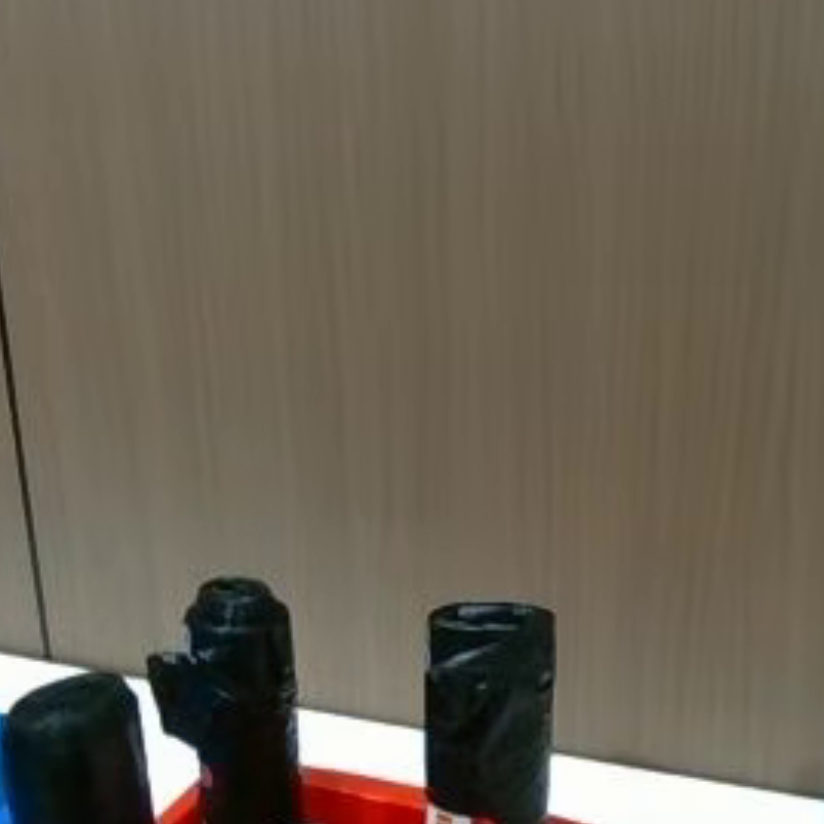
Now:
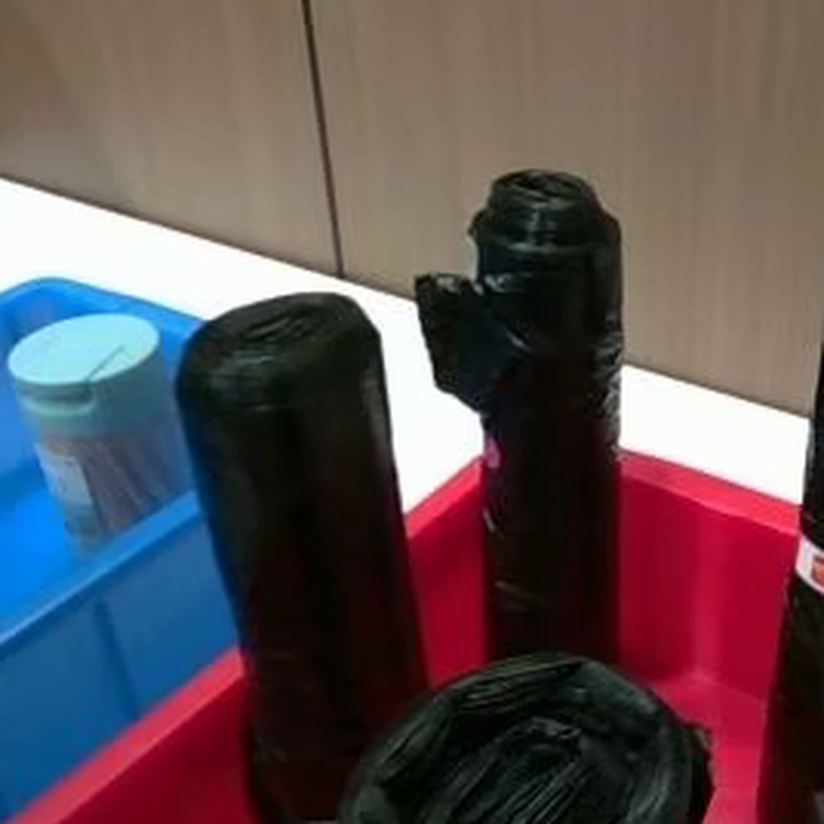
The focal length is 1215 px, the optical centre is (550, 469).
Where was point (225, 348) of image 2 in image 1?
[36, 713]
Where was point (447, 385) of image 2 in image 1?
[172, 731]
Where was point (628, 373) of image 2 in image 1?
[299, 711]
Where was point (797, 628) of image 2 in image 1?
out of view
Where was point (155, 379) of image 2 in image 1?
out of view
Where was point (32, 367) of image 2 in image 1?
out of view
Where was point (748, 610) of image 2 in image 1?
out of view
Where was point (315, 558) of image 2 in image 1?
out of view
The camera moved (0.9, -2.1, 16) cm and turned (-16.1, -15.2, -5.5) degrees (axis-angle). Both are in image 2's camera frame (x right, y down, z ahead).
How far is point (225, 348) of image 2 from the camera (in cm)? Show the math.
Same point in image 1: (36, 713)
Lens distortion: small
Corrected for the turn = (36, 713) rotated by (16.1, 15.2, 5.5) degrees = (387, 330)
Disparity in x = 387 - 225 = 162 px
Pixels from centre = 387 - 550 = -163 px
Depth = (focal length * move right - pixels from centre * move ahead) / disparity = (1215 * 0.9 - (-163) * 16) / 162 = (1093.5 - (-2608)) / 162 = 3701.5 / 162 = 22.8 cm
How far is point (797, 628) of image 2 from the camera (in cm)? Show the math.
Same point in image 1: out of view, so can't triangulate
Depth by eye ~ 29.9 cm
